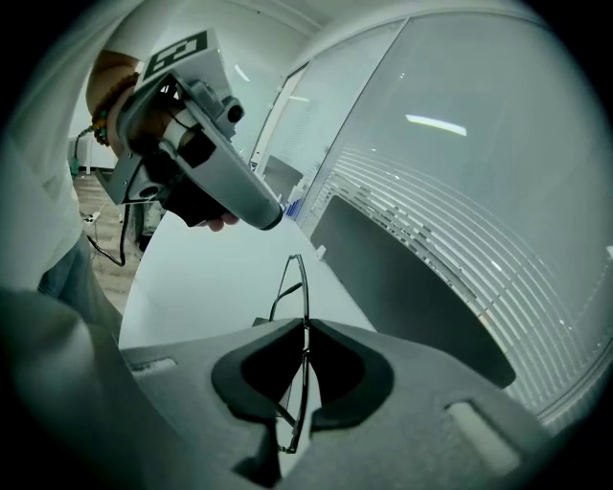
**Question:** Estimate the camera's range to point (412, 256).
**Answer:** 34.7 cm

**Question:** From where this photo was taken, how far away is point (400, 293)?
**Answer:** 35.2 cm

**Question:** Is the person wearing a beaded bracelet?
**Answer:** Yes, on the wrist.

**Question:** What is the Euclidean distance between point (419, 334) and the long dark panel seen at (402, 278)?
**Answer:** 16.1 cm

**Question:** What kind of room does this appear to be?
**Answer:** An office-like room with glass partitions

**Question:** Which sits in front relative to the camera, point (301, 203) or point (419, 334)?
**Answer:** Point (419, 334)

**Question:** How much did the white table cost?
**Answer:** The photo doesn't show that.

